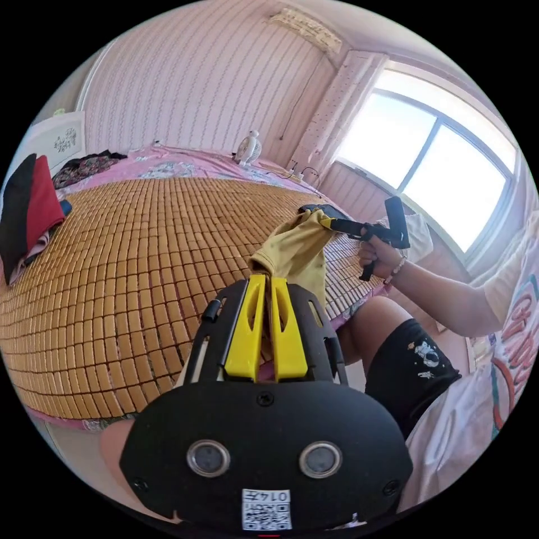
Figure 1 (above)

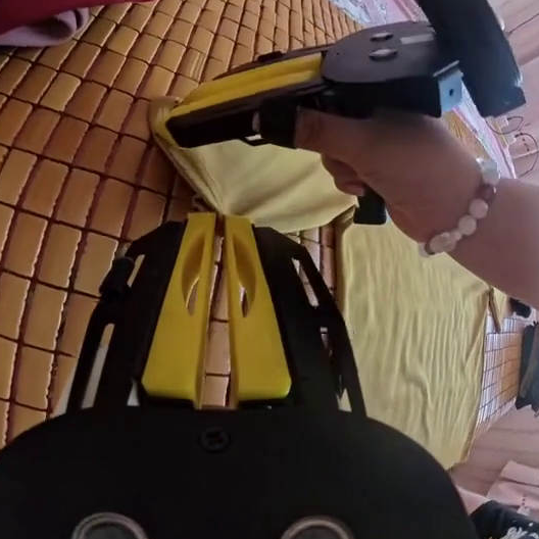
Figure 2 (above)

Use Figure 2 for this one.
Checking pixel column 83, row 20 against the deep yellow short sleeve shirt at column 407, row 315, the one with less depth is pixel column 83, row 20.
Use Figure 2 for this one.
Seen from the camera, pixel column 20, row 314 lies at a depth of 5.2 inches.
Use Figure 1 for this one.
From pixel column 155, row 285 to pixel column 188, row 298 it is 2.8 inches.
